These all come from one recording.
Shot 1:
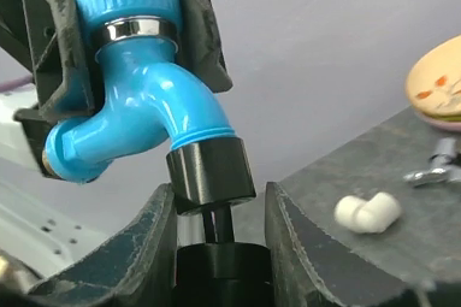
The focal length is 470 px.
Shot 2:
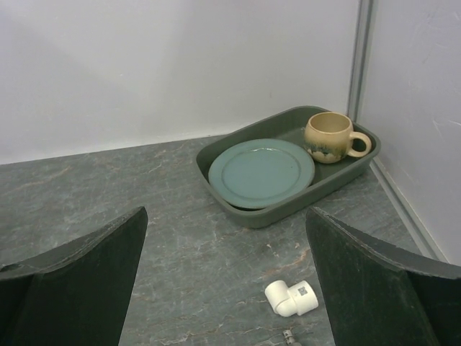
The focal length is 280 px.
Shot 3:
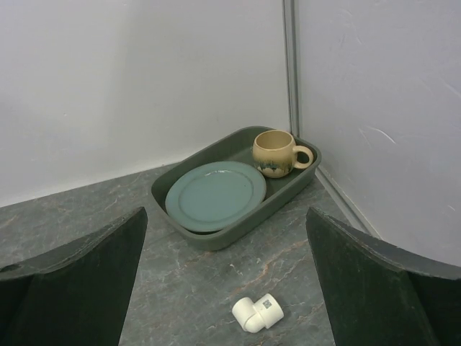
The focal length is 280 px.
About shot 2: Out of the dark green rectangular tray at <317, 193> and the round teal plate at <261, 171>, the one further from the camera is the round teal plate.
